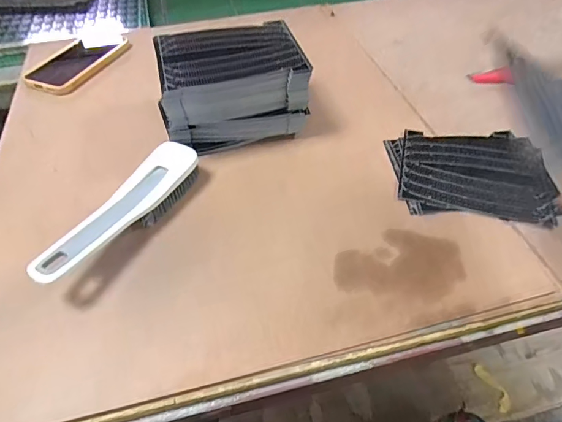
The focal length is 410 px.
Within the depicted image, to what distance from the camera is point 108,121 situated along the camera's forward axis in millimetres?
532

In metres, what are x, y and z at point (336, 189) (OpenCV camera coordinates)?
(0.062, -0.024, 0.454)

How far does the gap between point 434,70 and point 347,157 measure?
0.722 ft

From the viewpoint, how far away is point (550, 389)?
0.80m

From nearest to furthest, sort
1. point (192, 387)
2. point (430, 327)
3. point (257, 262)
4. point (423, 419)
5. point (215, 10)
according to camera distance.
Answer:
1. point (192, 387)
2. point (430, 327)
3. point (257, 262)
4. point (423, 419)
5. point (215, 10)

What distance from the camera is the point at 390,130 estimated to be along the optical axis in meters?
0.52

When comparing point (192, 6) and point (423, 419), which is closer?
point (423, 419)

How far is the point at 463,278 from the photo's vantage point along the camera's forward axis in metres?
0.38

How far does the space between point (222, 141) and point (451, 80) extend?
32.5 centimetres

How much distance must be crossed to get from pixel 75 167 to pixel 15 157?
0.07 meters

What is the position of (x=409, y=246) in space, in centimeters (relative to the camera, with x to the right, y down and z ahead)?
(12.6, 3.4, 40.1)

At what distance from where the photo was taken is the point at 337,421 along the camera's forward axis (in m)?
0.78

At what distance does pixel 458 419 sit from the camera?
58.8 cm

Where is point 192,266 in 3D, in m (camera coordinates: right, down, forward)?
(-0.083, 0.052, 0.385)

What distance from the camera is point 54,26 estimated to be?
788 millimetres

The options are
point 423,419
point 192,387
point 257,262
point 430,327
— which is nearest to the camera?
point 192,387

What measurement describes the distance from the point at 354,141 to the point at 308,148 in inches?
2.29

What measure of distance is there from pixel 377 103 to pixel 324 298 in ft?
0.99

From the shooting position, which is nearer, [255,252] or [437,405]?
[255,252]

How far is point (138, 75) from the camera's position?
587 millimetres

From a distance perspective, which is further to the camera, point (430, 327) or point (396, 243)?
point (396, 243)

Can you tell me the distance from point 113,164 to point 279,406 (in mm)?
553

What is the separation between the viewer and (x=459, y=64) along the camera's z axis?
0.58 m
